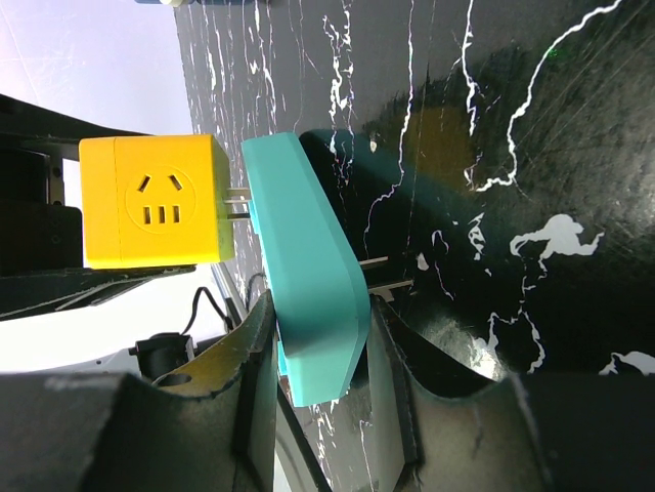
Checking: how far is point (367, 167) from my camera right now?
About 161 mm.
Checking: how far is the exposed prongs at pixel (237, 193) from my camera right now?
About 207 mm.
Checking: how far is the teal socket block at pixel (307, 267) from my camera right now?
About 132 mm.
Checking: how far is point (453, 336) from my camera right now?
About 133 mm.
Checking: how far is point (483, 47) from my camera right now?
About 97 mm.
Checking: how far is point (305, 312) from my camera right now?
About 126 mm.
